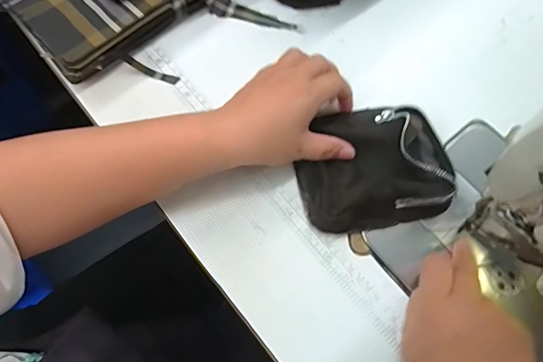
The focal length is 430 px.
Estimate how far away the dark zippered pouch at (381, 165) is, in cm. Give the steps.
Edge pixels: (294, 169), (454, 170)
Actual size ≈ 14.6 cm
Size in the image = √((454 − 294)² + (170 − 169)²) = 160 px
Distance = focal length × actual size ÷ size in the image = 430 × 14.6 ÷ 160 = 39.2 cm
